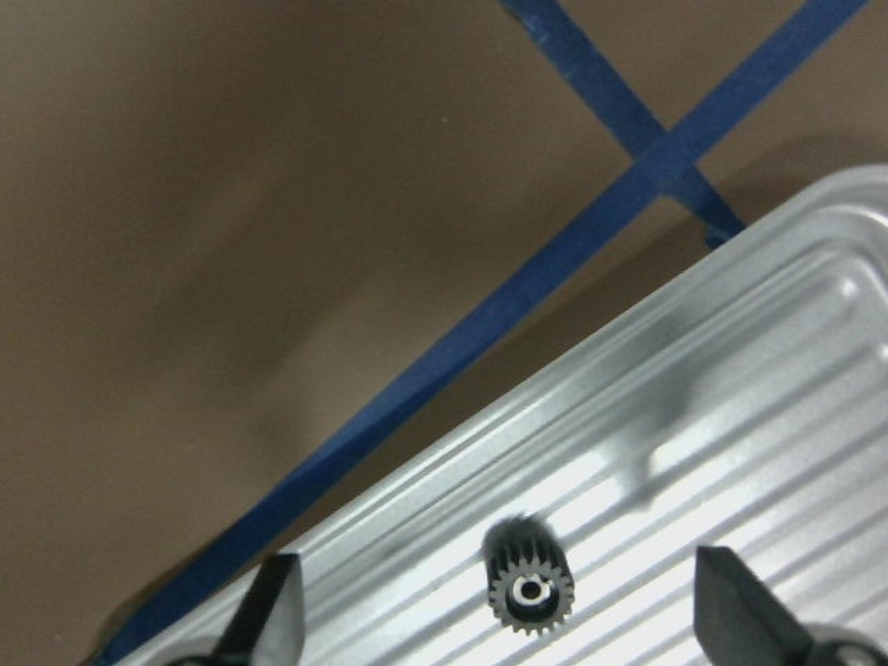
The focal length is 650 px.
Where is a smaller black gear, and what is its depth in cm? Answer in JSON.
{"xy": [529, 575], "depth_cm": 16.6}
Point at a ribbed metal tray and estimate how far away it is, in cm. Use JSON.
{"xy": [719, 416], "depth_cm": 16.5}
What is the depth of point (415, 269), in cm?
16.1
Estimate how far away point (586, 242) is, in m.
0.159
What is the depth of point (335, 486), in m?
0.171
